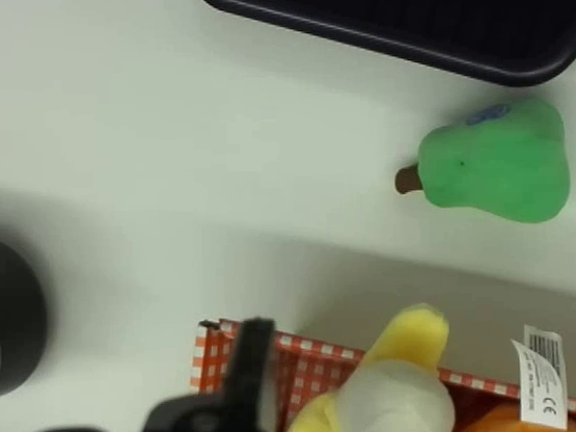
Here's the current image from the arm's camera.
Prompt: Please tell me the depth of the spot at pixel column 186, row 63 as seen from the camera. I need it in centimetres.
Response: About 48.7 centimetres from the camera.

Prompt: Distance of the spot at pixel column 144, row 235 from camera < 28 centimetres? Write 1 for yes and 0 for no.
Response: 0

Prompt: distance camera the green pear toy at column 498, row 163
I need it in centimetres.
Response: Estimated at 39.0 centimetres.

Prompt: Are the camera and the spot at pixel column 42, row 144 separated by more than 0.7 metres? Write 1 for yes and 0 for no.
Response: 0

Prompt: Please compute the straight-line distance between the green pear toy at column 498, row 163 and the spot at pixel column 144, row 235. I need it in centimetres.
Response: Roughly 23.4 centimetres.

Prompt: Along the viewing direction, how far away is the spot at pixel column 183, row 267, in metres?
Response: The spot at pixel column 183, row 267 sits about 0.495 metres away.

